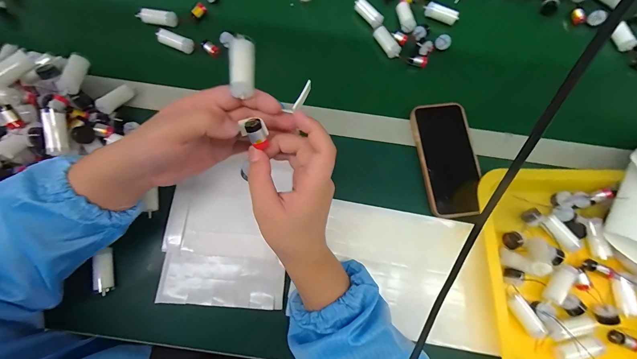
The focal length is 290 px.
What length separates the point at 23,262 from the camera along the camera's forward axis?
10.83 inches

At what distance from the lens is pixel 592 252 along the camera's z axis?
1.203 ft

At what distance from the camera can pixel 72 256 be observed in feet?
0.979

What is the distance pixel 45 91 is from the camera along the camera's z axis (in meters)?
0.358

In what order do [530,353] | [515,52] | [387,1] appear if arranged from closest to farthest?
[530,353], [387,1], [515,52]

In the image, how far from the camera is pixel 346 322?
272 millimetres

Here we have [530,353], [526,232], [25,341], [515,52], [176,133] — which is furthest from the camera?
[515,52]

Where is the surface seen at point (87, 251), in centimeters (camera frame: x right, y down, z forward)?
(-24.9, 7.8, 30.9)

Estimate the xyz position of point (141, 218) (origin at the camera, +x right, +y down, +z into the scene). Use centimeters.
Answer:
(-22.3, 4.9, 36.0)

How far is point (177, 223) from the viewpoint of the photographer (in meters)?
0.370

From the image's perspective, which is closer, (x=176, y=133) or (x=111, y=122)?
(x=176, y=133)

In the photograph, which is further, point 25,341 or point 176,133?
point 25,341

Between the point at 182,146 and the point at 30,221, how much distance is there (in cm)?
16.5

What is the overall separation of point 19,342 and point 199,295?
0.163 meters

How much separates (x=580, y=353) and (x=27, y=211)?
0.586 metres

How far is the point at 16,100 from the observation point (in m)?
0.339

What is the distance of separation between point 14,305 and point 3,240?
6.9 cm

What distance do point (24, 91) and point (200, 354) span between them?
388 millimetres

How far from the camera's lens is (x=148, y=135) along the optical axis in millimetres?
241

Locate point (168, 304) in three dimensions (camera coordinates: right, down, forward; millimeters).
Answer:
(-181, 150, 344)

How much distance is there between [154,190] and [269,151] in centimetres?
17.5

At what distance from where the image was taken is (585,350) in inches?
12.73

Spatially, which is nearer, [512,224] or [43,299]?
[43,299]
